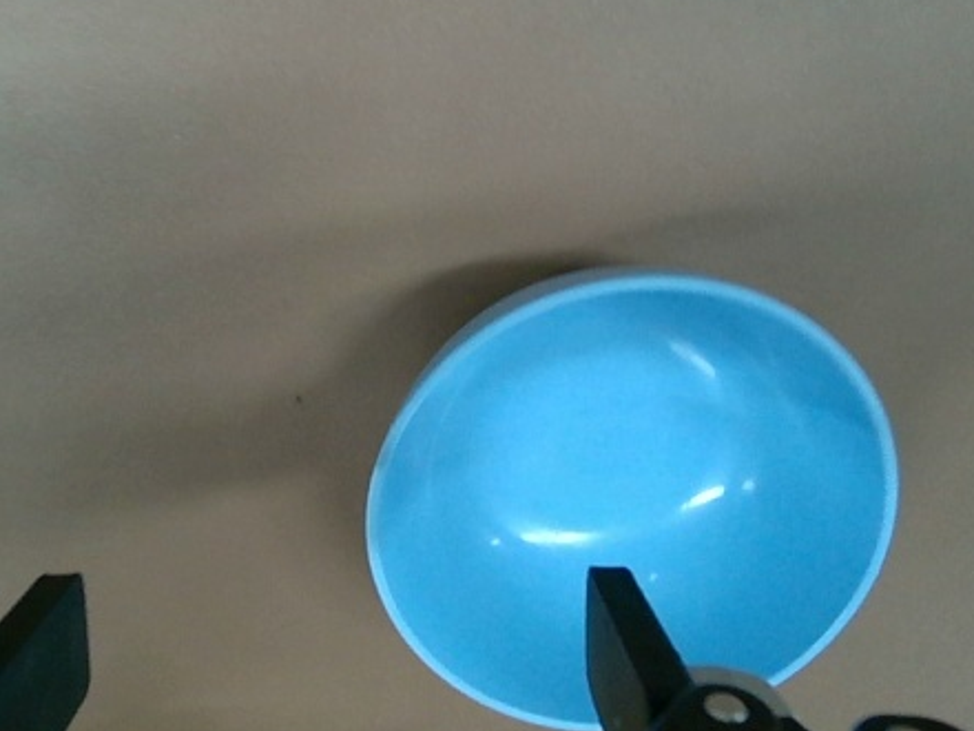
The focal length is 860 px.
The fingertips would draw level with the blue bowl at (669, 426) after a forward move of 9 centimeters.
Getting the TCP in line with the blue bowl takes 9 centimeters to the right and 1 centimeter up.
